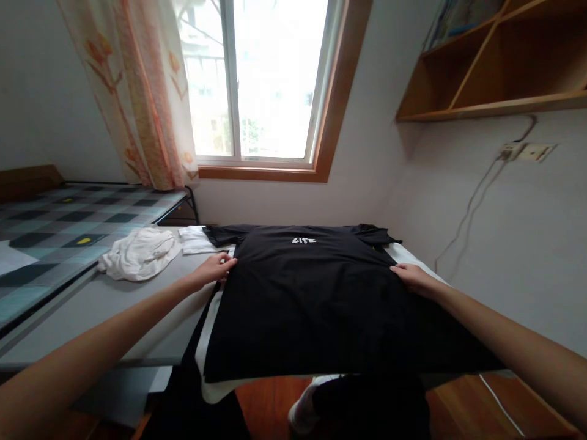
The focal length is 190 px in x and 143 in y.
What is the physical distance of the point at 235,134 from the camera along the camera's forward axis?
3.865ft

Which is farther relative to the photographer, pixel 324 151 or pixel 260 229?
pixel 324 151

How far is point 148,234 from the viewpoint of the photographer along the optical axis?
531mm

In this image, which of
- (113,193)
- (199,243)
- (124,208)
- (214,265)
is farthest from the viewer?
(113,193)

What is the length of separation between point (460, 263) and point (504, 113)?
837 mm

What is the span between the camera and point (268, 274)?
453 mm

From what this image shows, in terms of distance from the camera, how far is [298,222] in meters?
1.419

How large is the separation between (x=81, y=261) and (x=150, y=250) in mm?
310

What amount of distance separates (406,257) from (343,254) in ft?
0.582

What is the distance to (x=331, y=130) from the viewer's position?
1.171 meters

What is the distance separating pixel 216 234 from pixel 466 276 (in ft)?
3.830

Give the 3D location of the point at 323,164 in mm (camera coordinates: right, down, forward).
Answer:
(188, -477, 1282)

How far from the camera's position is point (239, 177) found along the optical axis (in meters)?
1.297

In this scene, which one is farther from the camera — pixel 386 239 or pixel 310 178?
pixel 310 178

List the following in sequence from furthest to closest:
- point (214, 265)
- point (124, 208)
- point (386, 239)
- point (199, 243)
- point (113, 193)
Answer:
point (113, 193) > point (124, 208) > point (386, 239) > point (199, 243) > point (214, 265)

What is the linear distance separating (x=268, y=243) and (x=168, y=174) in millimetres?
942

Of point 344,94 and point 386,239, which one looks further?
point 344,94

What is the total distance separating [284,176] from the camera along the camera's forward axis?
132.0cm

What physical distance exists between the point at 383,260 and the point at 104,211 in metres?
1.222

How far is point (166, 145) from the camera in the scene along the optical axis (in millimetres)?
993

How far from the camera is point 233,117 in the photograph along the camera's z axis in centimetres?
112.2

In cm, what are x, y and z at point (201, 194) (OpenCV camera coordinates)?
(-66.8, -24.1, 134.2)

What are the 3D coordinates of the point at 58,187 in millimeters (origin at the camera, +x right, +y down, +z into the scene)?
(-1484, -273, 1092)
